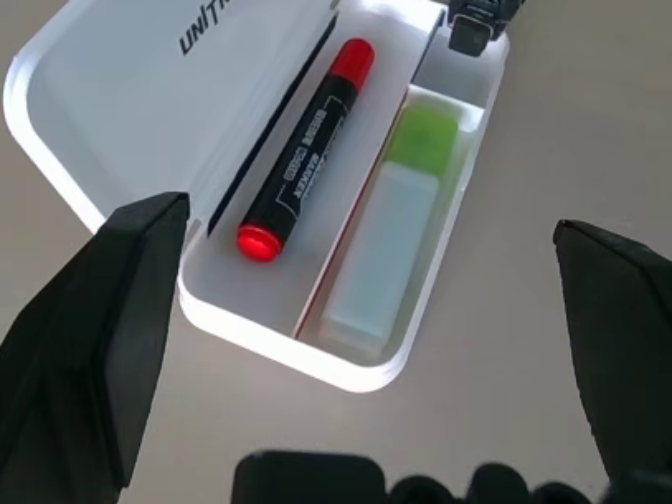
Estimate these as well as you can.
Can you estimate how far the lime-green highlighter seen at <395, 222> is from the black marker seen at <314, 149>? I need it in m. Digits only. 0.044
farther from camera: the black marker seen at <314, 149> or pixel <590, 316>? black marker seen at <314, 149>
In this photo, does the lime-green highlighter seen at <395, 222> lie less than 0.5 meters from the point the shot was taken from? True or false? True
How far does pixel <241, 397> lie from the point of view of this shot? I need it in m. Digits only. 0.224
